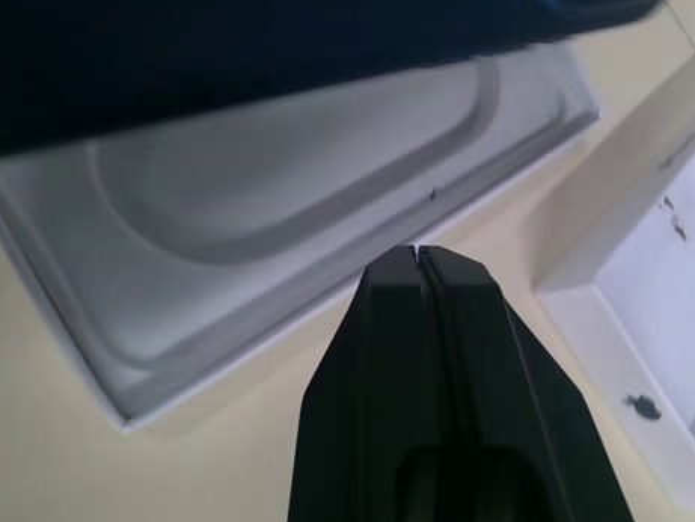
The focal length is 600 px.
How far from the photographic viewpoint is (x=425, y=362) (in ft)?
0.218

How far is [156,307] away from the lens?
0.454ft

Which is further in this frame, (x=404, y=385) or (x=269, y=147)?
(x=269, y=147)

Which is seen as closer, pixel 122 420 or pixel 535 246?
pixel 122 420

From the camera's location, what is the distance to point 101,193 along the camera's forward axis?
0.138m

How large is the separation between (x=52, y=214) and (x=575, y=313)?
0.145m

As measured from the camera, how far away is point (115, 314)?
0.442ft

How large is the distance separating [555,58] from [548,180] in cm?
4.9

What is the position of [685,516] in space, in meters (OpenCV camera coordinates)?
(0.112, 0.085, 0.198)

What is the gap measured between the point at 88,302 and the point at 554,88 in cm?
16.3

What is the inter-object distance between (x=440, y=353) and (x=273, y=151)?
3.87 inches

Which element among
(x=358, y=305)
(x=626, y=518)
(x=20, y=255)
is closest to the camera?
(x=626, y=518)

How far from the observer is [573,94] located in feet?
0.679

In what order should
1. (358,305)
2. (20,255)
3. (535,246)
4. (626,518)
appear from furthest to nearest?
(535,246) → (20,255) → (358,305) → (626,518)

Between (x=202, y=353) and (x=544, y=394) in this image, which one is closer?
(x=544, y=394)

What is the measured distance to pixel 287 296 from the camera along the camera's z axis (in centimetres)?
15.1

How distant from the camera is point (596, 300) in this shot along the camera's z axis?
6.79 inches

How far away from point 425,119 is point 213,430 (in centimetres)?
10.4

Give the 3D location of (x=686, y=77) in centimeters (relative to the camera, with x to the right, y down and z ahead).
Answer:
(14.7, -7.9, 24.7)

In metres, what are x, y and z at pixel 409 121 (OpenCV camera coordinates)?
(0.018, -0.041, 0.172)

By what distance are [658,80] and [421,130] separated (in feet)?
0.422

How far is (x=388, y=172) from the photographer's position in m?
0.167

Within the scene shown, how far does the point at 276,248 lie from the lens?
0.493 ft
